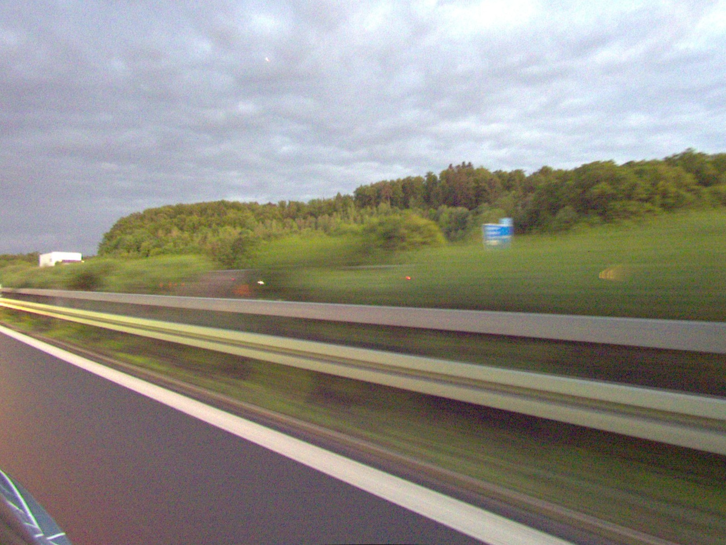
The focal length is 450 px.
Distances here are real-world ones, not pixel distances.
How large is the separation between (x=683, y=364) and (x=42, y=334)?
1553 centimetres

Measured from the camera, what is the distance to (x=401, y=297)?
4.73 m

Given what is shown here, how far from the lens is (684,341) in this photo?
2.79 meters

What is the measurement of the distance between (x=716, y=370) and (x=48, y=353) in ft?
36.3

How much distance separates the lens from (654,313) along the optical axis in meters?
3.01

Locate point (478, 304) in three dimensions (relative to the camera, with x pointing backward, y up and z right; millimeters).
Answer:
(-4063, -283, 1043)

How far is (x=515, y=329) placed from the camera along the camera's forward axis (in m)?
3.58

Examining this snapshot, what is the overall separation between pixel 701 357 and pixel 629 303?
22.0 inches

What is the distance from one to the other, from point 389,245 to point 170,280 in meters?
68.3

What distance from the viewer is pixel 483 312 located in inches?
149

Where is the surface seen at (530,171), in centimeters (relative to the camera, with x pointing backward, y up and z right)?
(-389, 85, 146)

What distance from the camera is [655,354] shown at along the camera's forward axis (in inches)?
146

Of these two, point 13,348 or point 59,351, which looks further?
point 13,348

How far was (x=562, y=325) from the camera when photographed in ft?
10.9

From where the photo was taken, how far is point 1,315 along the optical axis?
19.6 m

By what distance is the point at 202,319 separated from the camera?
890 centimetres

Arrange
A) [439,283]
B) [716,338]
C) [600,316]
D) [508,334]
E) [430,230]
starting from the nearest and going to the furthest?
[716,338] → [600,316] → [508,334] → [439,283] → [430,230]

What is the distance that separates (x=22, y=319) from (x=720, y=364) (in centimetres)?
2137

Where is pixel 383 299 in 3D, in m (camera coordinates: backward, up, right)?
(-5.11, -0.30, 0.23)

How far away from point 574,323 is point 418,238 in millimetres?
71355

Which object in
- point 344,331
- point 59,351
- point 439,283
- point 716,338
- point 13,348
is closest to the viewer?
point 716,338

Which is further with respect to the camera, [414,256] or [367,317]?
[414,256]
